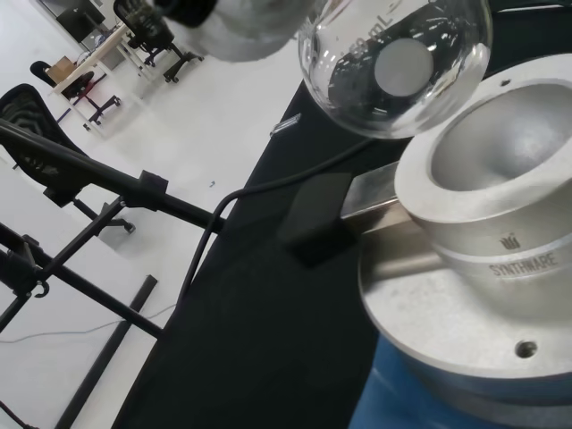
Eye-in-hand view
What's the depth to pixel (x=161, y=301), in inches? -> 91.9 in.
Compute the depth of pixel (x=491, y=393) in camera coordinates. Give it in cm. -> 16.0 cm.
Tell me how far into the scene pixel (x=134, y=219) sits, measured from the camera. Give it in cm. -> 333.5 cm.
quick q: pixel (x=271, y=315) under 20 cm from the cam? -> No.
